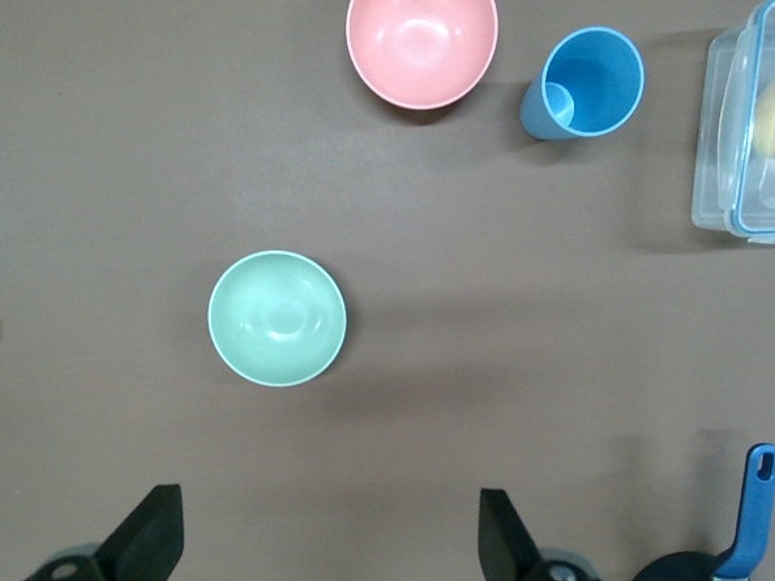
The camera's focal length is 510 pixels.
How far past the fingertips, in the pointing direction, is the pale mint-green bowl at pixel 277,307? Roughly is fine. Roughly 38 cm.
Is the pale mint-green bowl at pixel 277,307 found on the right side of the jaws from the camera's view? No
